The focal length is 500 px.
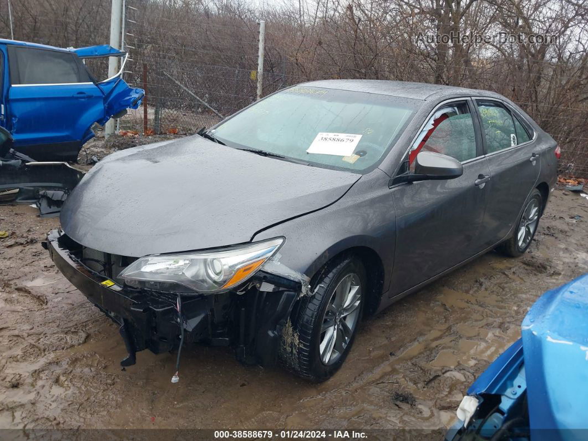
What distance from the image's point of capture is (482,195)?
385 cm

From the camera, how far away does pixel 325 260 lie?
8.32 ft

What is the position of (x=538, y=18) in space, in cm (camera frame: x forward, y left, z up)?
(948, -465, 386)

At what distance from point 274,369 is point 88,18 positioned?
43.1 ft

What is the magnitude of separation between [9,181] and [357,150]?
3.49m

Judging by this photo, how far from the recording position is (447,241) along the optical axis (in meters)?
3.57

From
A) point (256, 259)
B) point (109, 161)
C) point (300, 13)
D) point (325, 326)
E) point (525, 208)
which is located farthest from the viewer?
point (300, 13)

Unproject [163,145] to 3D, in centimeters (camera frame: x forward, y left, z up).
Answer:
(371, 97, 56)

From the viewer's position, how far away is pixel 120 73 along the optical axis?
732cm

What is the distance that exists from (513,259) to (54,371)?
14.2 feet

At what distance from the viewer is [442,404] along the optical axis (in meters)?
2.80

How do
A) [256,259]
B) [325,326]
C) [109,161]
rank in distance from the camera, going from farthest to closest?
1. [109,161]
2. [325,326]
3. [256,259]

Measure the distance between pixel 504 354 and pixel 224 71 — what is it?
918 centimetres

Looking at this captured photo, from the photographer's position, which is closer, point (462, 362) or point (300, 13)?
point (462, 362)

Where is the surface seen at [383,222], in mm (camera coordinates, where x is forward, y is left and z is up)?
(2914, -521, -13)

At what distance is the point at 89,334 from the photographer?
3.11 meters

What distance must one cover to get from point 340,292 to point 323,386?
0.55 meters

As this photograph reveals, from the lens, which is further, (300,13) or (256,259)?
(300,13)

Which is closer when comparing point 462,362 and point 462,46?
point 462,362

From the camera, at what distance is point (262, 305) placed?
7.91ft

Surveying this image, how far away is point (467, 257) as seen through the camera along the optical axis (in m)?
3.99

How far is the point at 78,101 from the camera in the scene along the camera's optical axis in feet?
21.5

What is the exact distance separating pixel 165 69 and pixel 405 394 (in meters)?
8.88
